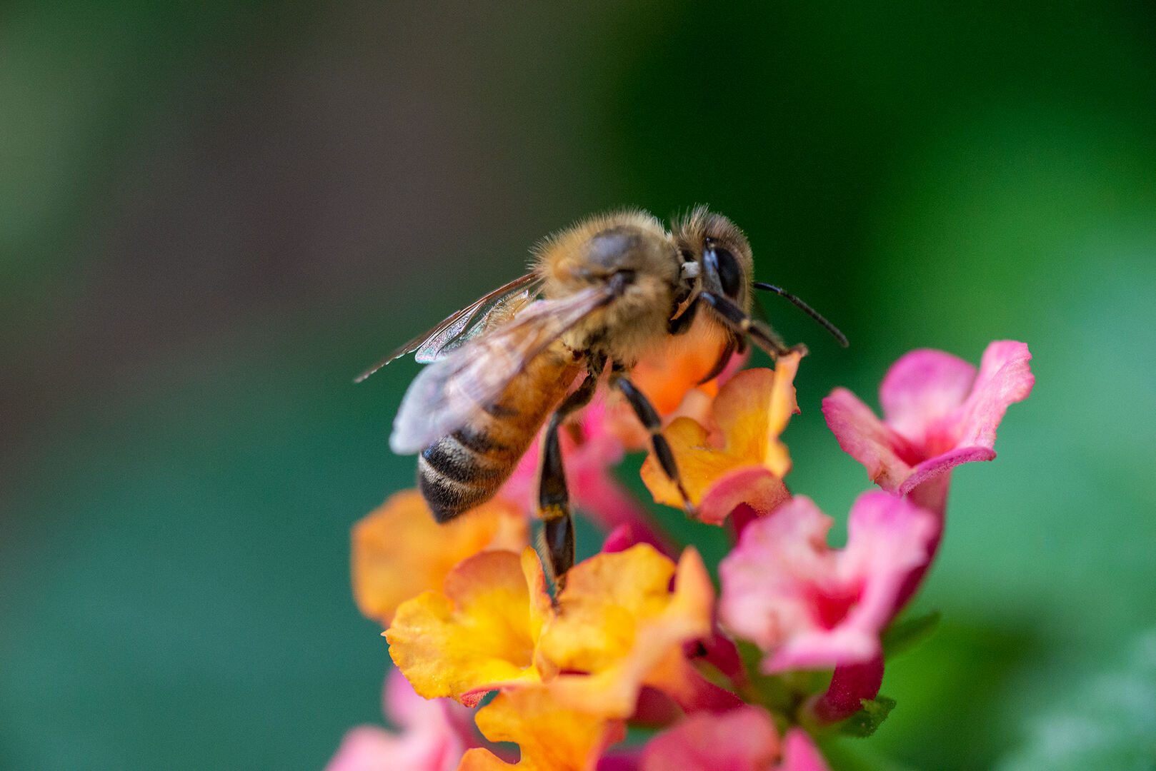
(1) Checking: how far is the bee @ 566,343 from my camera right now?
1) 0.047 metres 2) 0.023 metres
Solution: 1
